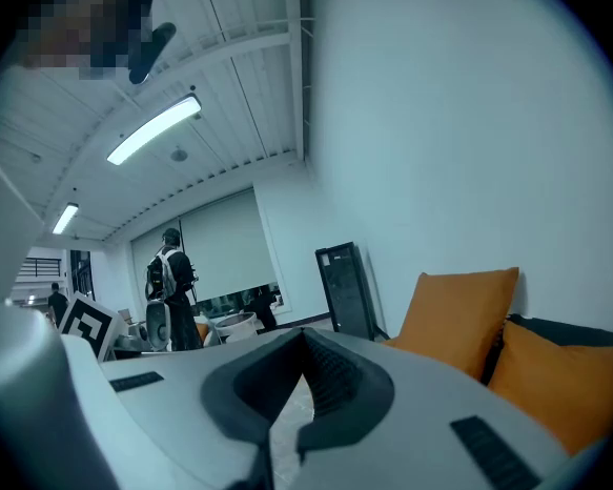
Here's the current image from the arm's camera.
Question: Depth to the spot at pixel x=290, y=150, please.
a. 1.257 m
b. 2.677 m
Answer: b. 2.677 m

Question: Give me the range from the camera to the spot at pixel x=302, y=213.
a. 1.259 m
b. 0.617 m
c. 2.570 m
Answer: c. 2.570 m

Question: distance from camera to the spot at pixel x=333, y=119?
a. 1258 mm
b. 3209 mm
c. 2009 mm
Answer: a. 1258 mm

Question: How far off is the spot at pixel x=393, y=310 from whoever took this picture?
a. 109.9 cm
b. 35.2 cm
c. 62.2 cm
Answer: a. 109.9 cm

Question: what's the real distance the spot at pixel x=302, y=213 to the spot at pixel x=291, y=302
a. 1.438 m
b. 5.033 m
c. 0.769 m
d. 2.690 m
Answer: a. 1.438 m

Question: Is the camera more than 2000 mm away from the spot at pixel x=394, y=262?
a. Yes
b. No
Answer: b. No

